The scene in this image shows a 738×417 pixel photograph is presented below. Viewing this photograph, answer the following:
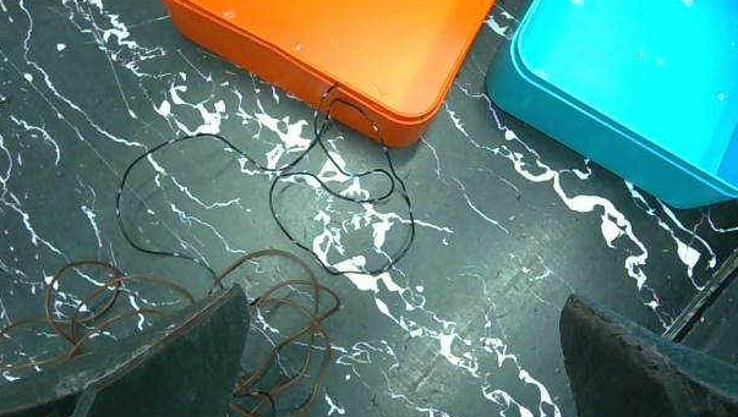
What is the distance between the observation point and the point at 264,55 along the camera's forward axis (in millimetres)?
317

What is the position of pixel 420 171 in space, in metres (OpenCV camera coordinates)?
(0.035, -0.024, 0.354)

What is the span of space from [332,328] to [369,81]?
0.536 ft

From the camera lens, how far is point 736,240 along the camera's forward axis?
0.365 m

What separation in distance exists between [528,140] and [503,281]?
10.0cm

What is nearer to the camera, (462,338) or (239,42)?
(239,42)

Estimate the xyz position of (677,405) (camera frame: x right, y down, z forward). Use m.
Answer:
(0.049, 0.031, 0.079)

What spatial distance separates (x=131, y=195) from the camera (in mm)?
338

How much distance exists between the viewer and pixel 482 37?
0.373 m

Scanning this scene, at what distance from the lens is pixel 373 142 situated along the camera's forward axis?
35.5cm

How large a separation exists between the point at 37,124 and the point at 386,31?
0.226 m

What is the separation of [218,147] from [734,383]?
31.7cm

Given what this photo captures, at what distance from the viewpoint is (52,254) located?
329mm

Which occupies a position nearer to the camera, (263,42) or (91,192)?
(263,42)

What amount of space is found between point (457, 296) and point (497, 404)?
2.96 inches

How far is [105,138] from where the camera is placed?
0.342 m

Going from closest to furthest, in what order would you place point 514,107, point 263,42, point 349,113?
1. point 263,42
2. point 349,113
3. point 514,107

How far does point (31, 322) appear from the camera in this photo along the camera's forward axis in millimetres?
320

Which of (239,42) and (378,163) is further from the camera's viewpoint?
(378,163)

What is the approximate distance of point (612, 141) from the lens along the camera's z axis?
0.327 meters

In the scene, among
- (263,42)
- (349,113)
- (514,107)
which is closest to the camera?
(263,42)

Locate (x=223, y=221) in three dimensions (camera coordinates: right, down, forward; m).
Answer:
(-0.091, 0.009, 0.340)

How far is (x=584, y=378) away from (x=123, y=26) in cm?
34.8
